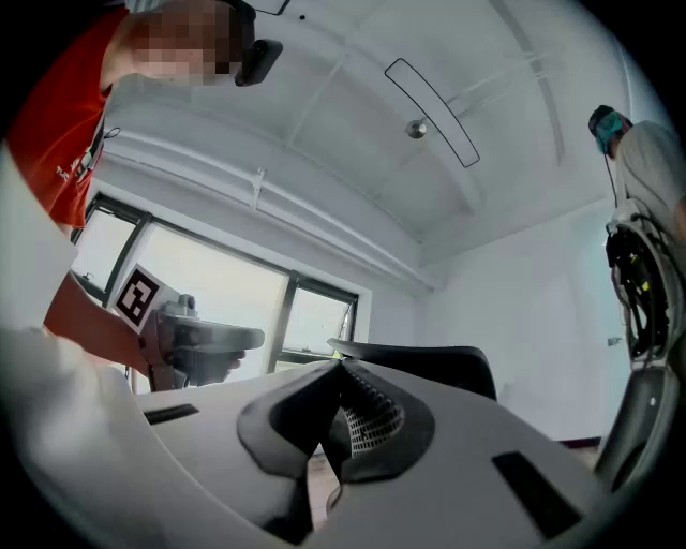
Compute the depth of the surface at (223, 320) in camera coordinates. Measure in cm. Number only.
131.2
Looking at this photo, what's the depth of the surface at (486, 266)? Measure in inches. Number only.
70.6
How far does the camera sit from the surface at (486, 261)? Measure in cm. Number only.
181.1
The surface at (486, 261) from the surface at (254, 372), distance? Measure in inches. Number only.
122.0
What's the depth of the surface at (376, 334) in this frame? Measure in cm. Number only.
184.8
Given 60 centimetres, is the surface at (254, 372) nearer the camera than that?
no
